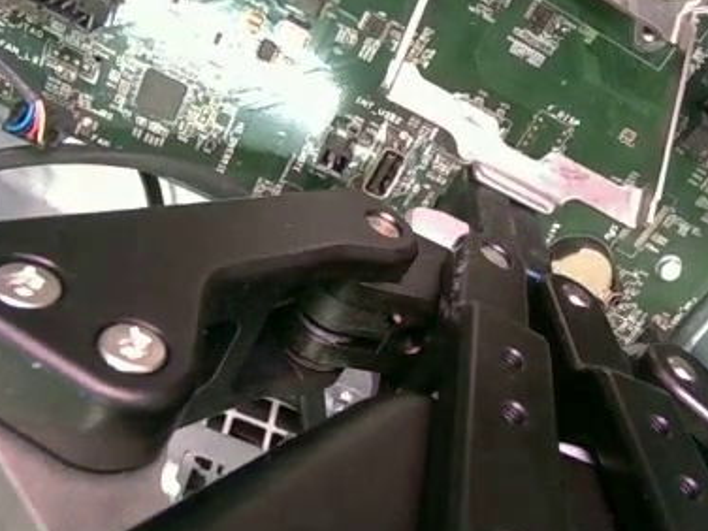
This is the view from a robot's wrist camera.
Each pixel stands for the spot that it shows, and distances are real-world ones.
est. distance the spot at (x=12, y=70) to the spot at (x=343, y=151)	80mm
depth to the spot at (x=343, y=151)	199mm
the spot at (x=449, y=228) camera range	135mm
